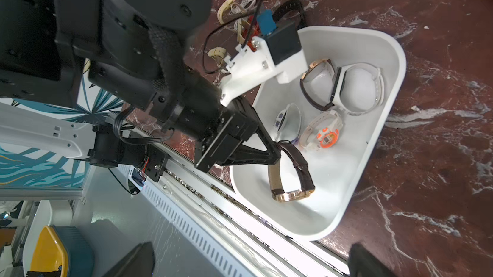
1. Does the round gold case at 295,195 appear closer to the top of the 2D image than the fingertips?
Yes.
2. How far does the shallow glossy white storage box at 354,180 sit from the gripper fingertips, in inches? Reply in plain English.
From the end effector fingertips to the shallow glossy white storage box at 354,180 it is 6.5 in.
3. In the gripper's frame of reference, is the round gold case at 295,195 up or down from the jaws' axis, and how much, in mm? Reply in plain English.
The gripper's vertical error to the round gold case at 295,195, expressed in its own frame, is 69 mm down.
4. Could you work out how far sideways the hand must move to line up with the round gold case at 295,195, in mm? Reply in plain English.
In the left-right direction, the round gold case at 295,195 is displaced from the claw by 55 mm right.
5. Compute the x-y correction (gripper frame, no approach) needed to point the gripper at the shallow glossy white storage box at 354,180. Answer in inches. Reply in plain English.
In the gripper frame, pointing the fingers straight at the shallow glossy white storage box at 354,180 calls for a shift of 4.4 in right and 1.7 in down.
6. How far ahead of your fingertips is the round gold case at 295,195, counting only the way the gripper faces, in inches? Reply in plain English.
Along the tool axis, the round gold case at 295,195 sits beyond the tool tip by 4.6 in.
